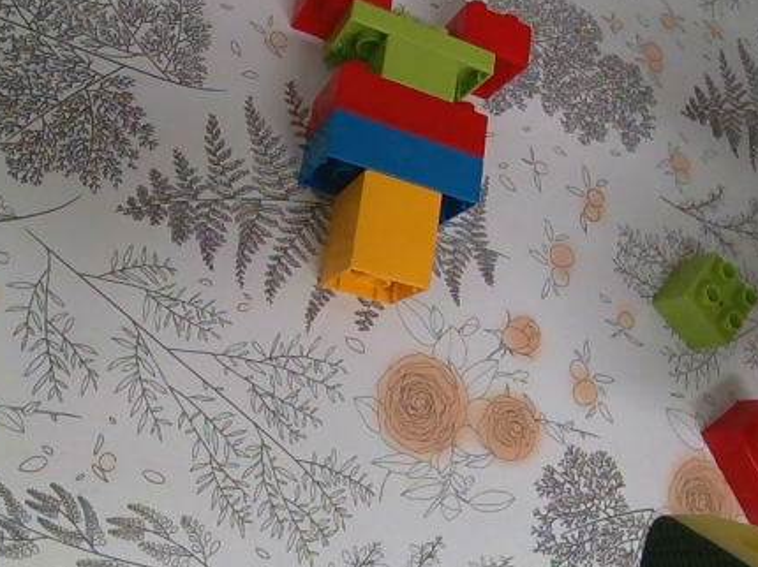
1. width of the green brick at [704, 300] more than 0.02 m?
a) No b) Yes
b)
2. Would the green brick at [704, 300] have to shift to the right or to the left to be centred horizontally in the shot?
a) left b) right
a)
